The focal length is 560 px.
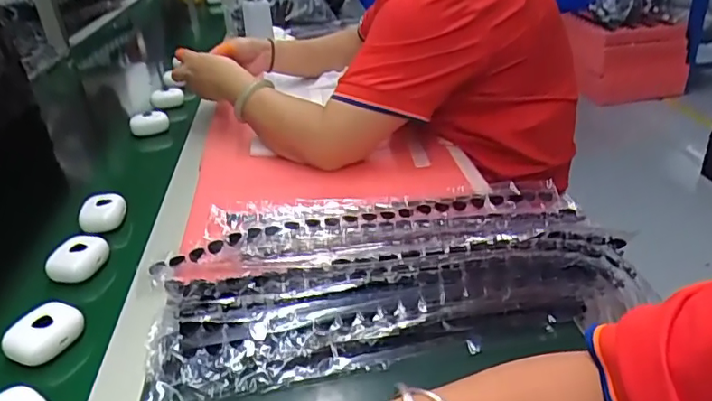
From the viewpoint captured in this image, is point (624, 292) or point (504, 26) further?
point (504, 26)

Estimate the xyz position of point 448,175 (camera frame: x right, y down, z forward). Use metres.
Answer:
(0.116, -0.031, 0.694)

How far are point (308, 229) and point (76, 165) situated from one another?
1.073 m

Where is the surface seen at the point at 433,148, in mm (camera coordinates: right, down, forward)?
(104, -70, 744)

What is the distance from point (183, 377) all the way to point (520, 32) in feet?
1.835

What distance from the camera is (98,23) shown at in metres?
1.602

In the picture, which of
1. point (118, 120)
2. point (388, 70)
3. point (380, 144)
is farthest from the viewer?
point (118, 120)

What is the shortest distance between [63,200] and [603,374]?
99.3cm

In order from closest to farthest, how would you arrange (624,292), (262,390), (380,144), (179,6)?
(262,390), (624,292), (380,144), (179,6)

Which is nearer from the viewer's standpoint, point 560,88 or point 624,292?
point 624,292

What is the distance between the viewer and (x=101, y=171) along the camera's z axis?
1424 millimetres

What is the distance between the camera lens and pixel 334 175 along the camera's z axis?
0.693 metres

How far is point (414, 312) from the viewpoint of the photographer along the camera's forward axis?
17.58 inches

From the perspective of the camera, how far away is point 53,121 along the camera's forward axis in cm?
133.5

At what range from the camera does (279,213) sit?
1.961 ft

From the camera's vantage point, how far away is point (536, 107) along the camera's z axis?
29.46 inches

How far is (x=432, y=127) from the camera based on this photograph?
0.756m

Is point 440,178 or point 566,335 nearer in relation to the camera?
point 566,335

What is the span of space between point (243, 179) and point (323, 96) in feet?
0.869

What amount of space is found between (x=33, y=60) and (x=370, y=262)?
106.4 cm

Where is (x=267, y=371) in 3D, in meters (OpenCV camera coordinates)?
(-0.068, 0.130, 0.423)

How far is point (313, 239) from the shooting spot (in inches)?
21.43

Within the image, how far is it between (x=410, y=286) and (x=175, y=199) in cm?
44.2
